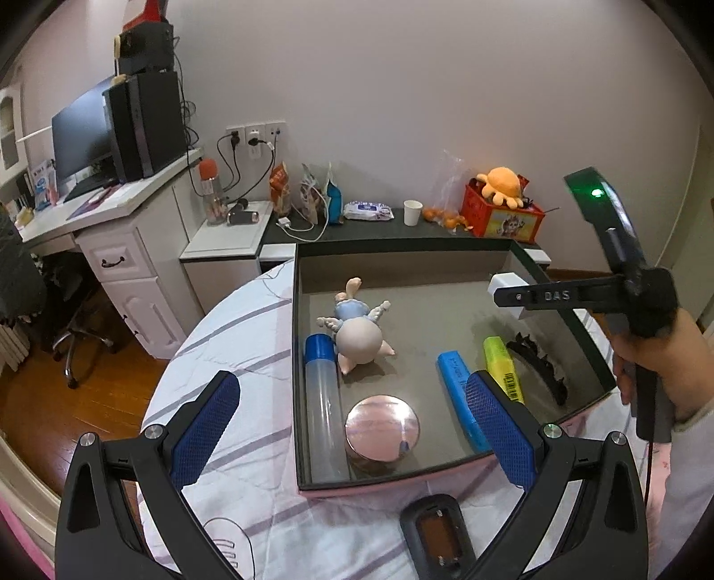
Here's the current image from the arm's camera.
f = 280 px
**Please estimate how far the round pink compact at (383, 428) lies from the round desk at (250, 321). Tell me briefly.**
Roughly 184 millimeters in a straight line.

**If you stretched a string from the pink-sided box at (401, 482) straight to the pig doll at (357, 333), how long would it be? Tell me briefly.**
Straight line: 122 millimeters.

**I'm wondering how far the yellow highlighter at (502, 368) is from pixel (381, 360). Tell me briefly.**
The distance is about 115 millimeters.

